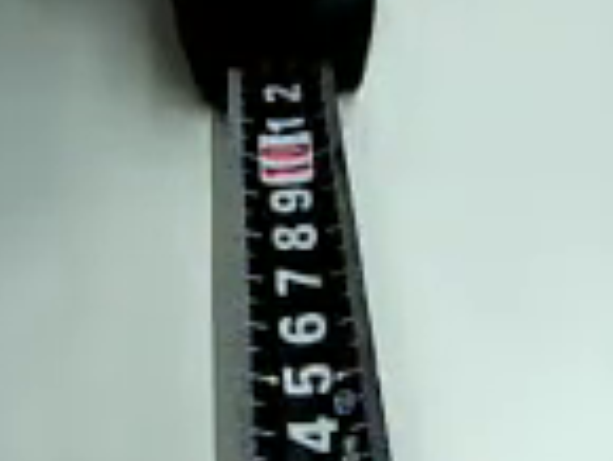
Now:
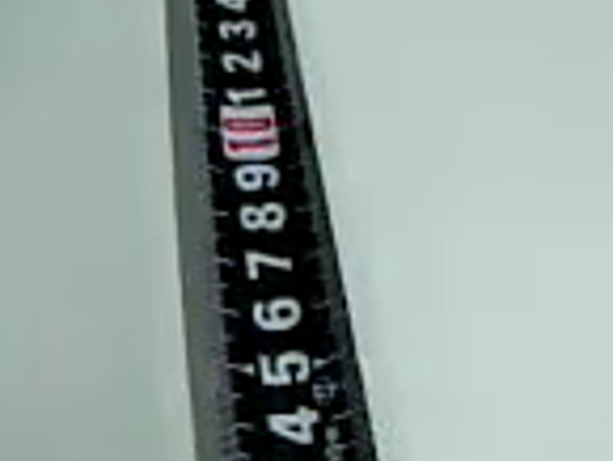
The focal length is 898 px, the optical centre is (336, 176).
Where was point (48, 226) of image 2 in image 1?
out of view
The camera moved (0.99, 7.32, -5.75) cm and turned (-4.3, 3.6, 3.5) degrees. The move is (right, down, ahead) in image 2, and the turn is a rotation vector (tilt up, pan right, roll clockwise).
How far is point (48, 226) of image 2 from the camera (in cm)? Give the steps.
Match in image 1: out of view, so can't triangulate
Depth by eye ≈ 16.7 cm
